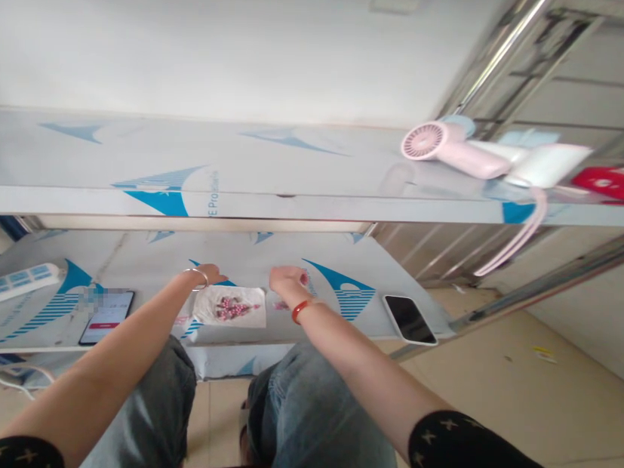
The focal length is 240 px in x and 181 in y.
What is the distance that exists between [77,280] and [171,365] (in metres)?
0.457

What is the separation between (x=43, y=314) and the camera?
374 mm

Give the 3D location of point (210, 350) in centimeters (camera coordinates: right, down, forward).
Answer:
(-36.3, 57.7, 81.3)

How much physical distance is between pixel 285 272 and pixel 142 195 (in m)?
0.370

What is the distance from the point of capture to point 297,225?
0.943 meters

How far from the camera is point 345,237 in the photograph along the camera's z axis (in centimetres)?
96.1

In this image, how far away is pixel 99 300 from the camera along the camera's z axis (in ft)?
1.444

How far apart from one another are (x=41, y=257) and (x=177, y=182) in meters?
0.709

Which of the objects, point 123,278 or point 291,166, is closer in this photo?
point 291,166

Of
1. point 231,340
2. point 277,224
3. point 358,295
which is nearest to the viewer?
point 231,340

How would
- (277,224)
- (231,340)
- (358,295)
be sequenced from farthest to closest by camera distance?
(277,224) > (358,295) > (231,340)

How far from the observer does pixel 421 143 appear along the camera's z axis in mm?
402

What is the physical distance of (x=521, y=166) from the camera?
0.361 m

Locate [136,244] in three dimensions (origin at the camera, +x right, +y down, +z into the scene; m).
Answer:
(-0.542, 0.044, 0.641)

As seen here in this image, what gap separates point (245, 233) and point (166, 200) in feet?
2.164

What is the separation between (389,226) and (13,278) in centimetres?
118.8

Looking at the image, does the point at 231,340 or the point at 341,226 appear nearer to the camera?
the point at 231,340

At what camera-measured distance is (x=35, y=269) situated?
431 mm

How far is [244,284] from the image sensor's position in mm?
630

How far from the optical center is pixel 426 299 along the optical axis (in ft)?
2.445

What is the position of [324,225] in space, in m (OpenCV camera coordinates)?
(0.040, -0.044, 0.993)

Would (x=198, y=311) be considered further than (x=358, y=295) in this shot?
No

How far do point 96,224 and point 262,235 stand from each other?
0.568 m
